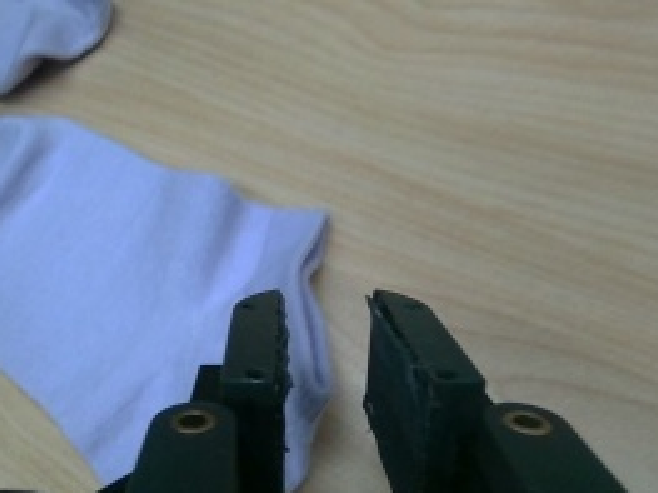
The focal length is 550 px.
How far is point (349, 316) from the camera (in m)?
0.145
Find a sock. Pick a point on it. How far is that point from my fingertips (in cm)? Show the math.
Where the fingertips would meet: pixel (322, 331), depth ≈ 11.2 cm
Sock: pixel (83, 256), depth ≈ 17.1 cm
Forward = object depth - fingertip depth = 17.1 - 11.2 = 5.9 cm
Right of the fingertips ≈ -7.0 cm
Down from the fingertips ≈ -2.0 cm
Distance = √(forward² + right² + down²) = √(5.9² + (-7.0)² + (-2.0)²) = 9.4 cm
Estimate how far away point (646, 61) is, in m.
0.164
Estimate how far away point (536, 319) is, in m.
0.135
